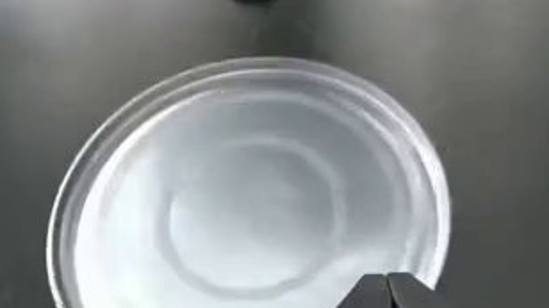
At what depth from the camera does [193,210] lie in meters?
0.126

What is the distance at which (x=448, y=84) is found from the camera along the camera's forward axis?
179 mm

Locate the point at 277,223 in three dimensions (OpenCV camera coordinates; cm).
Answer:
(0.1, 1.5, 12.3)

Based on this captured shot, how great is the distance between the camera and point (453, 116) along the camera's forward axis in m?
0.170

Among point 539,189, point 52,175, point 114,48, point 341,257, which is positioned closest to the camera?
point 341,257

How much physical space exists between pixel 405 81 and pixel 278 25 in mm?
50

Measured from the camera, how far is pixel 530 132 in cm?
16.3

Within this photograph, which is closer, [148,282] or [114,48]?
[148,282]

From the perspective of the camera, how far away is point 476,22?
19.4 cm

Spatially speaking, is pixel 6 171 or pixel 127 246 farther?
pixel 6 171

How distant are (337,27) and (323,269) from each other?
108 millimetres

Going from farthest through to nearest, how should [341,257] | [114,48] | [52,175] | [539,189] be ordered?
[114,48]
[52,175]
[539,189]
[341,257]

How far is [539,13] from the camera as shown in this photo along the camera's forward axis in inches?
7.63

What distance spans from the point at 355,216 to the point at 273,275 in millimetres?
21

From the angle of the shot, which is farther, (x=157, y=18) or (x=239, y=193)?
(x=157, y=18)

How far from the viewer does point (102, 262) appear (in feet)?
0.404

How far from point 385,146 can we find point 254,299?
44mm

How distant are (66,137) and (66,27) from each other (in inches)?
2.11

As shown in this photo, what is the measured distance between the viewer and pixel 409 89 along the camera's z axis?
0.179 metres

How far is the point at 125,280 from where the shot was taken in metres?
0.120

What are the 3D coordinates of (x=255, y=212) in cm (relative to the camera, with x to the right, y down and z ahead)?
(-0.4, 1.3, 12.5)

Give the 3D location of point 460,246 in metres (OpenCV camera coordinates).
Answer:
(0.048, 0.024, 0.144)

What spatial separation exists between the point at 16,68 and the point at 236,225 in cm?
12.4
